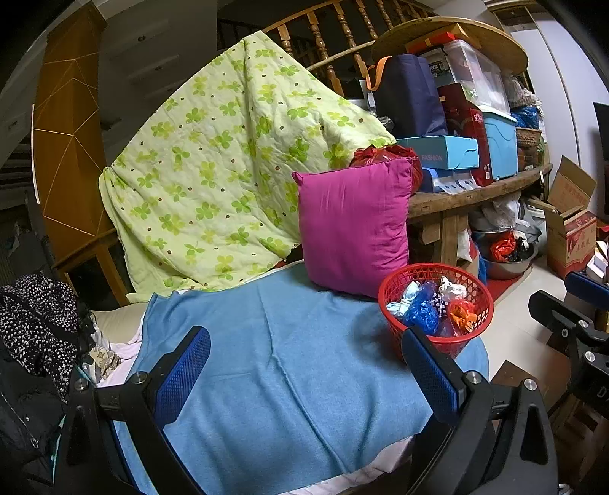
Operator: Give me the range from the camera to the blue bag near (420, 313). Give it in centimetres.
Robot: Maybe 35.2 centimetres.
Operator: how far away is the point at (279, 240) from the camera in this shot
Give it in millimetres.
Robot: Its depth is about 1133 millimetres.
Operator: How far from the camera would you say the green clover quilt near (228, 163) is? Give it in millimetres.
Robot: About 1091 millimetres.
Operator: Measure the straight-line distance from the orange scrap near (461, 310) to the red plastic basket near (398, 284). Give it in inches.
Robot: My estimate is 6.5 inches.
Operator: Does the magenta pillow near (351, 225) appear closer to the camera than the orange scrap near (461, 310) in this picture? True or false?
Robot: False
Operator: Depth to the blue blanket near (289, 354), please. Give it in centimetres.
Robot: The camera is 51.5 centimetres from the blue blanket near (289, 354).
